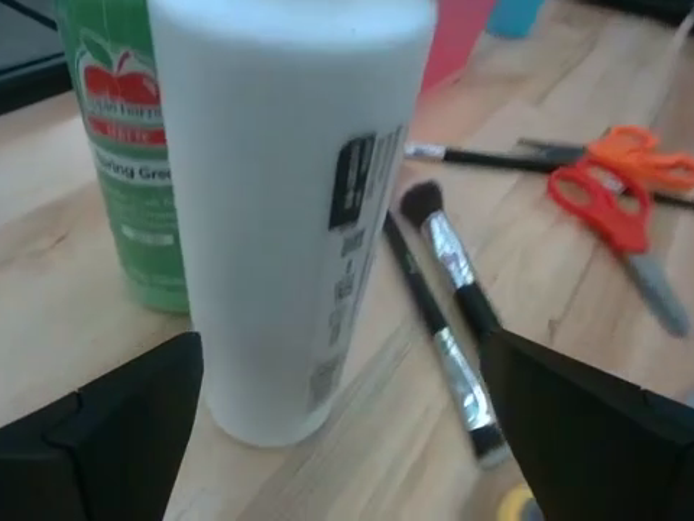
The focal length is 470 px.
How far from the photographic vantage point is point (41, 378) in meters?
0.162

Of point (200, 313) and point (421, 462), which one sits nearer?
point (200, 313)

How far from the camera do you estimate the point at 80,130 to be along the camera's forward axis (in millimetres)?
276

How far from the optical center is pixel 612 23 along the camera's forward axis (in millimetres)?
554

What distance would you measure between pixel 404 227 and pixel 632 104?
27.5 cm

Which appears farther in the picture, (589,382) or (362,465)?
(362,465)

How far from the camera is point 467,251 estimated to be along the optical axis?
9.63 inches

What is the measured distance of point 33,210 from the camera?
0.728 ft

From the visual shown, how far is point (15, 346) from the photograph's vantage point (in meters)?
0.169

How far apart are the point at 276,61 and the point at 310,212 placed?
2.8cm

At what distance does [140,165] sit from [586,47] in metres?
0.499

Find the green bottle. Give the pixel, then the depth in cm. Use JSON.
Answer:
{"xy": [125, 152], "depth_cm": 13.5}

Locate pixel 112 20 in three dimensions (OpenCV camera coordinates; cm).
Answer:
(-5.8, -5.9, 11.0)

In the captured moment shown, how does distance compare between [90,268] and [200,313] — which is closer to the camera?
[200,313]

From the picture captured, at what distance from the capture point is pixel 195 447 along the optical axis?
0.154 metres

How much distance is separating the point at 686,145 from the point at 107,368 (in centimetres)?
40.6

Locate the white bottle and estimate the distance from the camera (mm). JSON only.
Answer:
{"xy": [282, 203], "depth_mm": 84}

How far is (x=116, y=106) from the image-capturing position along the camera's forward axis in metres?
0.125

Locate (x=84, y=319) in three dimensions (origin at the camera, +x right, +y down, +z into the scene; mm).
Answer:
(-108, 24, 183)
